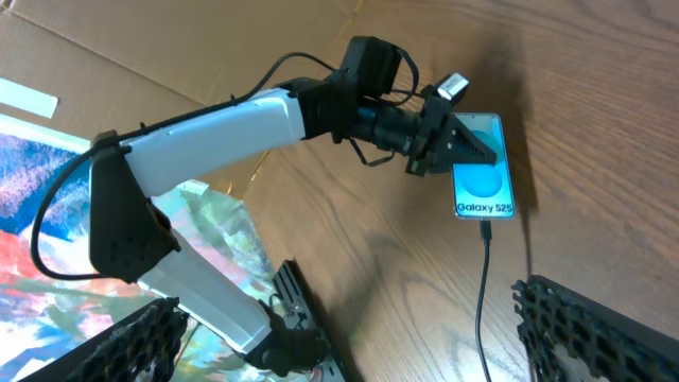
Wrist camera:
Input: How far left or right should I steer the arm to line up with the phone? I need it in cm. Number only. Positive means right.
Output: 17.4
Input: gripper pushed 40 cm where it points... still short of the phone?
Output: no
